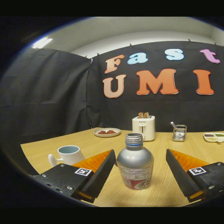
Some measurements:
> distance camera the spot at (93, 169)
Approximately 3.6 in.
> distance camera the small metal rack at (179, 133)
Approximately 17.4 in.
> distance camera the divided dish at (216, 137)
Approximately 12.2 in.
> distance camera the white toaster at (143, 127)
Approximately 20.3 in.
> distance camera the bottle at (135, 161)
Approximately 5.4 in.
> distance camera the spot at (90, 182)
Approximately 2.6 in.
